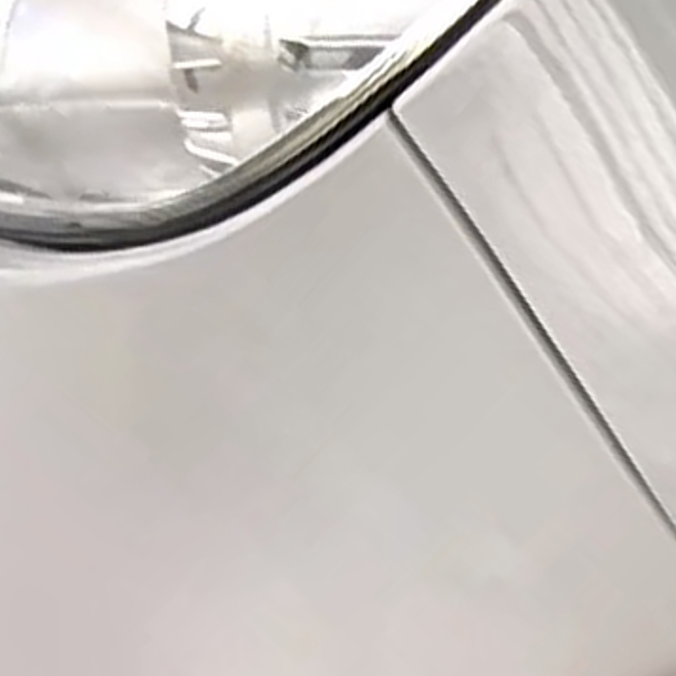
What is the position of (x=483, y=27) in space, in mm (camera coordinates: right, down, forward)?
(39, -82, 374)

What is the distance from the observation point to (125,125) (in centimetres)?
57.9

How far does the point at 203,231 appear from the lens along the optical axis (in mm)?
433

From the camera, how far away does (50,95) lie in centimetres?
61.2

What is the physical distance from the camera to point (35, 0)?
58.0cm

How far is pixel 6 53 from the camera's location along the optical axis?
605 millimetres

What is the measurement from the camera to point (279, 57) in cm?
44.1

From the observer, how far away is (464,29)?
1.235 ft

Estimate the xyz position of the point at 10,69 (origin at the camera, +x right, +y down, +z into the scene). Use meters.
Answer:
(-0.136, -0.112, 0.610)

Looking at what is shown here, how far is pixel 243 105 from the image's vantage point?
46.1 cm

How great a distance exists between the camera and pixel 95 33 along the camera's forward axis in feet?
1.934
